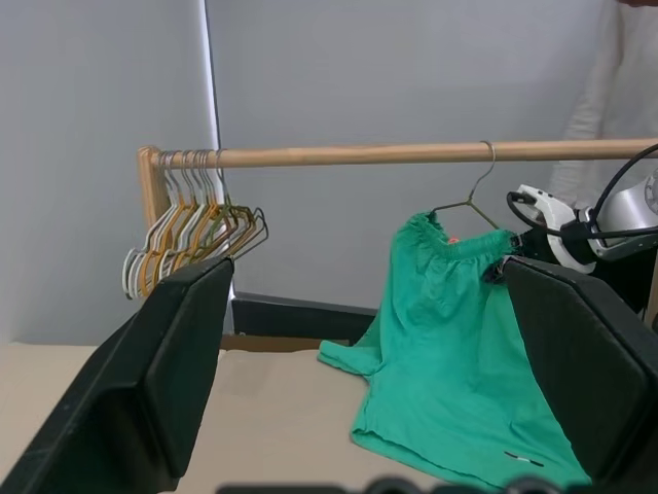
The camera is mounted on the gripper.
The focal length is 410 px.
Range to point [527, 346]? about 9.2 centimeters
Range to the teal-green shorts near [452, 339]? about 55.9 centimeters
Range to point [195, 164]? about 60.2 centimeters
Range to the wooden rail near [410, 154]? about 58.1 centimeters
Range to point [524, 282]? about 9.5 centimeters
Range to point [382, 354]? about 56.4 centimeters
